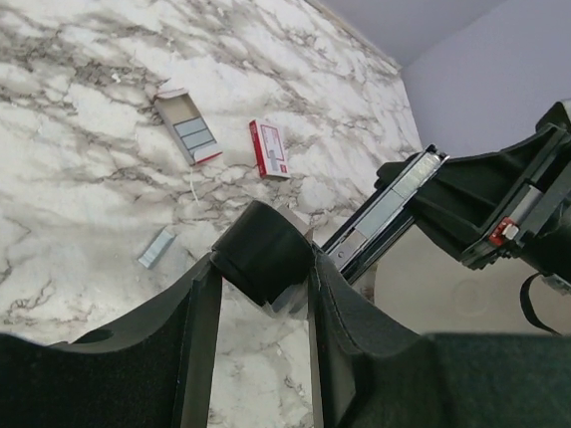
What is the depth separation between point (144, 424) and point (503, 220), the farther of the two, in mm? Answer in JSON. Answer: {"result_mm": 177}
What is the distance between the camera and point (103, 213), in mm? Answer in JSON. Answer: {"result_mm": 294}
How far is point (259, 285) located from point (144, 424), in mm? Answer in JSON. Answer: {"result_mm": 62}
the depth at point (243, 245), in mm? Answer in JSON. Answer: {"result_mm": 123}
